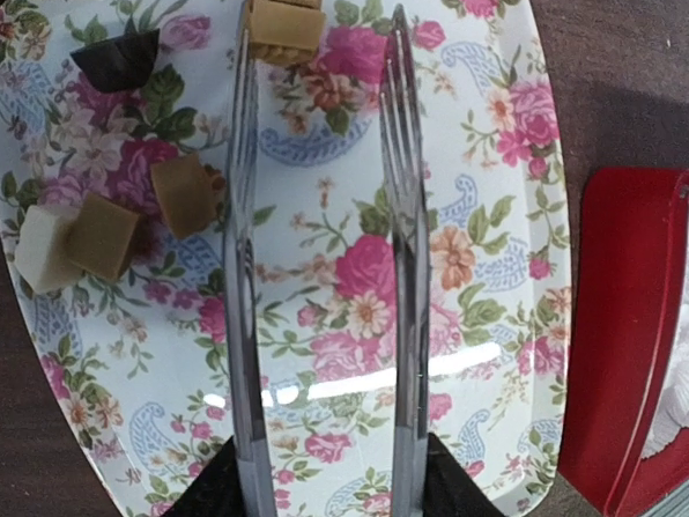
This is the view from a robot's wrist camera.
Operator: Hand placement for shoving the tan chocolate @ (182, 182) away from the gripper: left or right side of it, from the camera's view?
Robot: right
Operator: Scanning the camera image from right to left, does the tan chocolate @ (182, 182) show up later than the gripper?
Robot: yes
